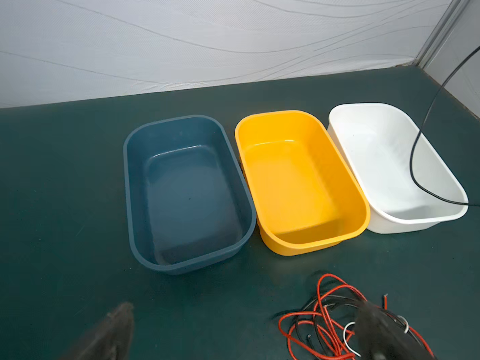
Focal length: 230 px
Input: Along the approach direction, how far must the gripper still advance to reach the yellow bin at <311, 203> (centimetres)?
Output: 27.9 cm
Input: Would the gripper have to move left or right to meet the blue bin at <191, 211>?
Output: Left
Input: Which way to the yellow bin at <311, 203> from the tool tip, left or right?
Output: Right
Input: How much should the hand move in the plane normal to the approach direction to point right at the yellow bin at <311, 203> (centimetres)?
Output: Right 11.7 cm, down 10.9 cm
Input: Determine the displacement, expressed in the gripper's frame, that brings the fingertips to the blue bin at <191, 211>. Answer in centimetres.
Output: Left 8.5 cm, down 11.0 cm, forward 25.4 cm
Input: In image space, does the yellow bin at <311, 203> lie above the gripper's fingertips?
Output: Yes
